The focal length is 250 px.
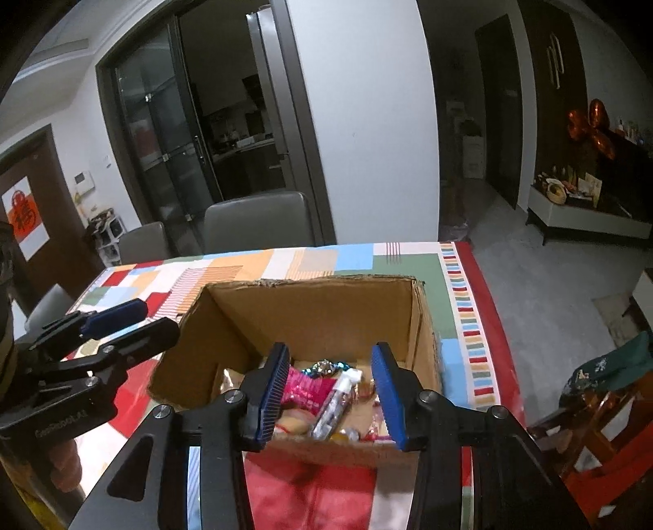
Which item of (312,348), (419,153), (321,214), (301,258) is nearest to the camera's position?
(312,348)

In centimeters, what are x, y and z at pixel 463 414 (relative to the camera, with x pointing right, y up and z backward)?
(4.7, -4.7, -7.0)

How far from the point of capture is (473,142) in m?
2.470

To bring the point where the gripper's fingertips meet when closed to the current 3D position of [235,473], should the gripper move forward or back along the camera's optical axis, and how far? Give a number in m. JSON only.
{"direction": "back", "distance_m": 0.082}

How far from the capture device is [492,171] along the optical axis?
2.469 metres

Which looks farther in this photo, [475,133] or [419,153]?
[475,133]

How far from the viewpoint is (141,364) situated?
1.247ft

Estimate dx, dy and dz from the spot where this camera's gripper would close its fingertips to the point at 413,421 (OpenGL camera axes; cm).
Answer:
(2.6, -1.0, 5.9)

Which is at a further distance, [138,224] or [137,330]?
[138,224]

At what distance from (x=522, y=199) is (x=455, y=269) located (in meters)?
2.300

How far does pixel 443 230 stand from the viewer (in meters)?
1.499

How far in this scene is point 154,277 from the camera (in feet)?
2.128

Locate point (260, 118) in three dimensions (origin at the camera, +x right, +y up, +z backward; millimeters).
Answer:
(-1037, 2428, -3077)

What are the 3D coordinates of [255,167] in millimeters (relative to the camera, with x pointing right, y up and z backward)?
(-1031, 1572, -3127)

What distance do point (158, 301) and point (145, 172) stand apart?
160.4 cm

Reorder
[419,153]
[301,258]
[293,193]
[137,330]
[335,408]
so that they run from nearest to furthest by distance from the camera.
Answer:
[137,330]
[335,408]
[301,258]
[293,193]
[419,153]

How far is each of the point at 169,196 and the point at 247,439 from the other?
6.666 ft

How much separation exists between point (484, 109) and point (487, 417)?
11.796ft

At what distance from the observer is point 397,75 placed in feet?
2.700

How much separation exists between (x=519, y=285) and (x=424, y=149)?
1.040 metres

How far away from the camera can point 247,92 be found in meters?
2.612

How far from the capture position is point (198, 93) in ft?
8.286

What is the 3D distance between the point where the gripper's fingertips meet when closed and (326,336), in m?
0.165

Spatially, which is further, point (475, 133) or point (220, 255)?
point (475, 133)

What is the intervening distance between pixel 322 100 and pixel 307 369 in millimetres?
1170

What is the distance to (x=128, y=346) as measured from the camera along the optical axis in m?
0.097

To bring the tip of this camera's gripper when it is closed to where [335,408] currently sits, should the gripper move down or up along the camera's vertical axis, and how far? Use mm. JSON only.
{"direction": "down", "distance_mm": 110}
